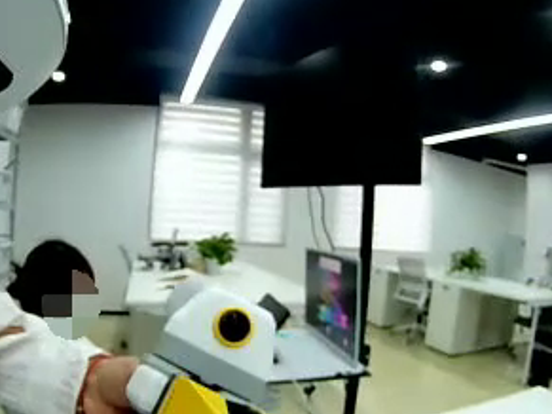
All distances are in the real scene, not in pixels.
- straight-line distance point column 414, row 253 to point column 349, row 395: 466.2 centimeters.
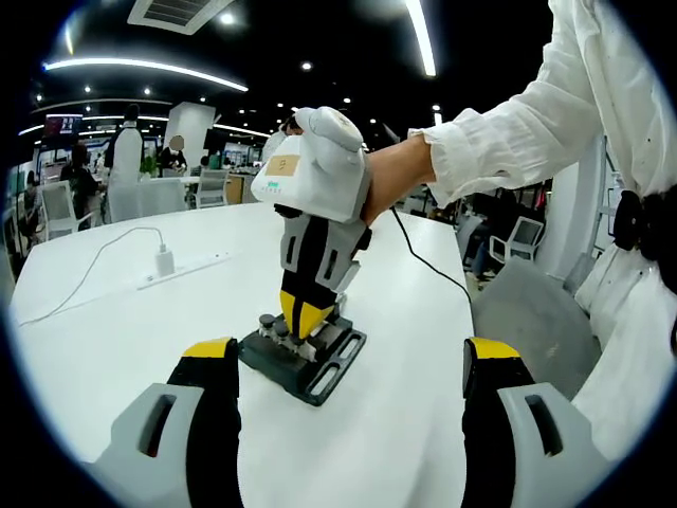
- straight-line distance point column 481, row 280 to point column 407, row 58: 323.9 centimeters.
